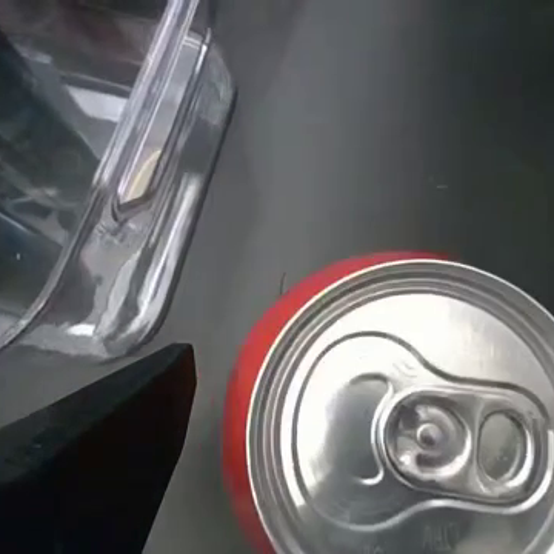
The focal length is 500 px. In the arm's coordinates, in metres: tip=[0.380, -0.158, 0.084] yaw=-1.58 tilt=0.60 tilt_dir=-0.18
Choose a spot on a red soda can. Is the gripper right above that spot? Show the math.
Red soda can: pixel (425, 416)
Spot straight below the gripper: (375, 368)
Gap right in the image: about 0.001 m
Gap up in the image: about -0.009 m
Image right, in the arm's axes = (cos(yaw), sin(yaw)) = (cos(-1.58), sin(-1.58)) = (-0.009, -1.000)
Image up, in the arm's axes = (-sin(yaw), cos(yaw)) = (1.000, -0.009)
Move = gap right * image right + gap up * image up = 0.001 * (-0.009, -1.000) + (-0.009) * (1.000, -0.009) = (-0.009, -0.001) m
New position = tip + move = (0.380, -0.158) + (-0.009, -0.001) = (0.371, -0.159) m
Distance to move = sqrt((-0.009)^2 + (-0.001)^2) = 0.009 m
Lined up (within 0.02 m)? 0.009 < 0.02, so yes
